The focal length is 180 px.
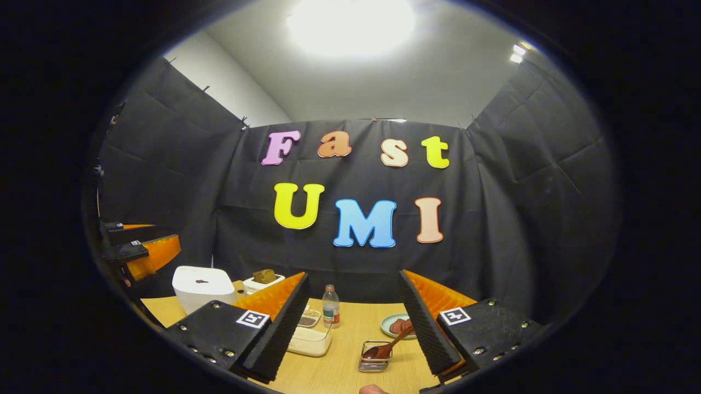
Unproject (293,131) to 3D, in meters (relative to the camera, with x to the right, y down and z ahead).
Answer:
(-0.447, -0.599, 1.215)

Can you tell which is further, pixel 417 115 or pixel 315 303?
pixel 417 115

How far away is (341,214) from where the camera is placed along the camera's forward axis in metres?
1.003

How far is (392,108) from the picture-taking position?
2.331 meters

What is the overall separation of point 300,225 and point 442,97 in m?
2.543

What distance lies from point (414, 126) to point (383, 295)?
1356mm

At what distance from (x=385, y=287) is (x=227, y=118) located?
1.861 m

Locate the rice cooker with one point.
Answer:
(201,287)

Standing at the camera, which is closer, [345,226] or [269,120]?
[345,226]

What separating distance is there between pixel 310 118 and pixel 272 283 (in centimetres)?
305.7

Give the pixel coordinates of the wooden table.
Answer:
(339, 371)

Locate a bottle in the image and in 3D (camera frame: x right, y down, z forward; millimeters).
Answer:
(329, 307), at (-73, 422, 496)

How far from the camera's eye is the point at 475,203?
2.983 ft

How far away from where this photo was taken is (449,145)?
1.125 metres

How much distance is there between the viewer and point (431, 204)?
97.2 centimetres

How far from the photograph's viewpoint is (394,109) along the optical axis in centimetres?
235.8

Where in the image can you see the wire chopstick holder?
(374, 357)

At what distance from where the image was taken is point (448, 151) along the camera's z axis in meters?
1.103

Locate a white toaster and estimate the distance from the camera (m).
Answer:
[261, 282], 0.574 m

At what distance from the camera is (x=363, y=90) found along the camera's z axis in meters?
2.041

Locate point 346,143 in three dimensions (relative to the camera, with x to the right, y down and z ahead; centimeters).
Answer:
(-3.3, -43.8, 115.4)

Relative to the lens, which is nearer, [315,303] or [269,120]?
[315,303]
